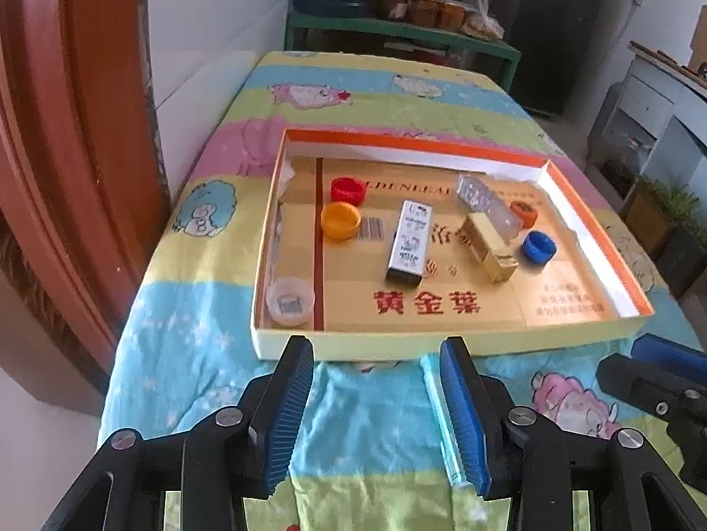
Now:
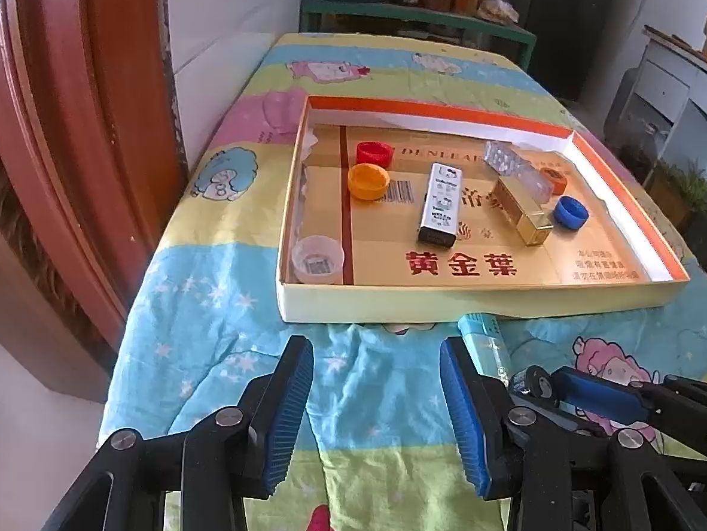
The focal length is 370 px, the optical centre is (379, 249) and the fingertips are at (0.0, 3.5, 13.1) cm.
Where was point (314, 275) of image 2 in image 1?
[287, 315]
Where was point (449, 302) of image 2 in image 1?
[413, 340]
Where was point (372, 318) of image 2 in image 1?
[340, 357]
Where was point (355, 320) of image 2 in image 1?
[324, 358]
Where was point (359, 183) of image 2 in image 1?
[331, 222]
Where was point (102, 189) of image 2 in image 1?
[89, 224]
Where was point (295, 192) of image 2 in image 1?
[270, 231]
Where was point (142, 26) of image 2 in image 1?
[124, 65]
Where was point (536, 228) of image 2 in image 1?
[501, 266]
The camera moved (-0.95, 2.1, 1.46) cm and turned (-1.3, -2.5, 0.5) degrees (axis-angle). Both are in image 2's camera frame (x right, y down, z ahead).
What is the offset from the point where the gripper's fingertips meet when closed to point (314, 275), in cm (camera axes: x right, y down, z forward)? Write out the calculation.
Same point in image 1: (287, 315)
Lens distortion: too large to triangulate
Depth ≈ 20.6 cm
Right of the camera = (x − centre x) × depth / focal length = (314 − 379) × 20.6 / 370 = -3.6 cm
Down from the camera = (y − centre y) × depth / focal length = (275 − 249) × 20.6 / 370 = 1.4 cm
Offset = (right, down, depth) − fingertips = (-3.6, 1.4, 20.6) − (0.0, 3.5, 13.1) = (-3.6, -2.1, 7.5) cm
Between the fingers? no
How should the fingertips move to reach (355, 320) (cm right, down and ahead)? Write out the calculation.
Same point in image 1: (324, 358)
Lens distortion: too large to triangulate
Depth ≈ 19.2 cm
Right of the camera = (x − centre x) × depth / focal length = (355 − 379) × 19.2 / 370 = -1.2 cm
Down from the camera = (y − centre y) × depth / focal length = (320 − 249) × 19.2 / 370 = 3.7 cm
Offset = (right, down, depth) − fingertips = (-1.2, 3.7, 19.2) − (0.0, 3.5, 13.1) = (-1.2, 0.2, 6.1) cm
Between the fingers? no
